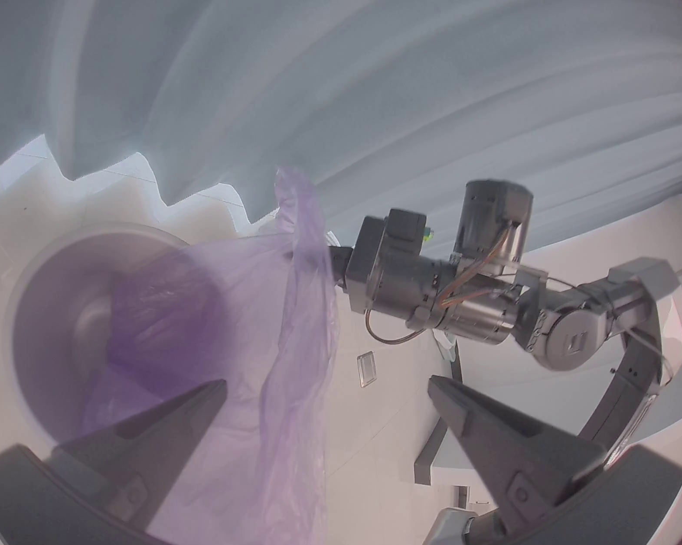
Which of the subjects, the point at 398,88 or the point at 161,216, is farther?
the point at 161,216

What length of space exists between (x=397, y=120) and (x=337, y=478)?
951 mm

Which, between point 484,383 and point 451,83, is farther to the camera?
point 484,383

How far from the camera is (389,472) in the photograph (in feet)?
2.52

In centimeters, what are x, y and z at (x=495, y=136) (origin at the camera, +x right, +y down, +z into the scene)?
(33.2, -28.4, 38.0)

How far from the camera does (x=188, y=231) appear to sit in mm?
465

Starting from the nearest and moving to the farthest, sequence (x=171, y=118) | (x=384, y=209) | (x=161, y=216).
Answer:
(x=171, y=118)
(x=161, y=216)
(x=384, y=209)

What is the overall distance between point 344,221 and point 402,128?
1.092 feet

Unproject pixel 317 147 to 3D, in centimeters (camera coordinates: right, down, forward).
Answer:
(-4.5, -25.2, 41.6)

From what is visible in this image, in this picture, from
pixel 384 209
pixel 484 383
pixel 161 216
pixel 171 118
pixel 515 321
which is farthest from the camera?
pixel 484 383

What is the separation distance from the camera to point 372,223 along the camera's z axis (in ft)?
0.61

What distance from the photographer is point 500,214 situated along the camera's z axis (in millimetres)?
149

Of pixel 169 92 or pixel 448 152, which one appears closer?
pixel 169 92

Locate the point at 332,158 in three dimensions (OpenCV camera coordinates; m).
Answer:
(-0.015, -0.230, 0.426)

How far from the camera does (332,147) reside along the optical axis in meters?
0.41

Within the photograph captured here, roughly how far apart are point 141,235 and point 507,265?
32.8 centimetres

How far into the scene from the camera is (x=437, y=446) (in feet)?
3.48

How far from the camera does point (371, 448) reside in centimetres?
72.8

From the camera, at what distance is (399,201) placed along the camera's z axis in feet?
1.83

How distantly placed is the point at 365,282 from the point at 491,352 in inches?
87.61

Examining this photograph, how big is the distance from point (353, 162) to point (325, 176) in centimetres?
6.9

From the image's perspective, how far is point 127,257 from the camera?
0.596ft

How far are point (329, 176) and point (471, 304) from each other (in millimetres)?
389
